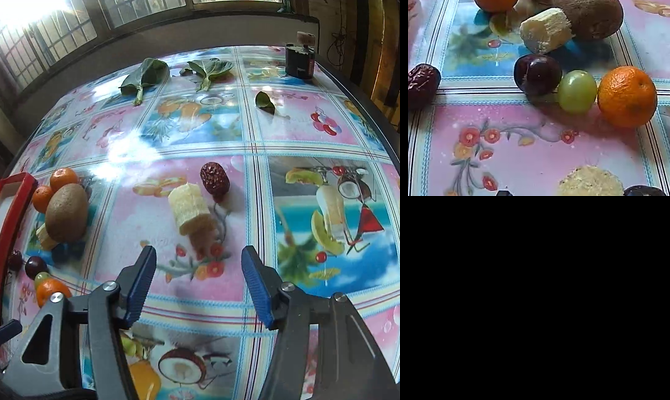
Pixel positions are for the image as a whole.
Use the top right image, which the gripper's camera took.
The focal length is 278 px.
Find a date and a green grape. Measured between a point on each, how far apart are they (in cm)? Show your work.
Date: at (419, 93), depth ~ 13.8 cm
Green grape: at (577, 92), depth ~ 15.4 cm
Offset in the image plane ~ 8.9 cm
Depth offset = 15.4 - 13.8 = 1.6 cm
Total distance = sqrt(offset in the image plane**2 + depth offset**2) = sqrt(8.9**2 + 1.6**2) = 9.0 cm
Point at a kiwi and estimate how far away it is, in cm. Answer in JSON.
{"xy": [589, 6], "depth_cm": 17.3}
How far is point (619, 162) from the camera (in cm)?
15.8
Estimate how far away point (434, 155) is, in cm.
13.7
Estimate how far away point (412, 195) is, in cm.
12.3
